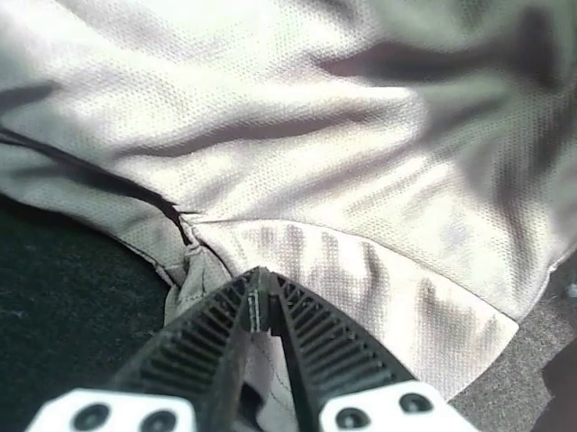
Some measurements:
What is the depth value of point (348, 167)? About 5.8 in from the camera.
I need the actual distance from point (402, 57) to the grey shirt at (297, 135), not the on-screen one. They're about 1.8 in apart.
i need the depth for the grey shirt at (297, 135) Depth: 5.7 in.
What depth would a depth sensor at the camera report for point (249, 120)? That's 5.4 in.
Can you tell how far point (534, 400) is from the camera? Its depth is about 7.7 in.
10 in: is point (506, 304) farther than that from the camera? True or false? False.
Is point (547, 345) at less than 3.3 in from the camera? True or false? False.
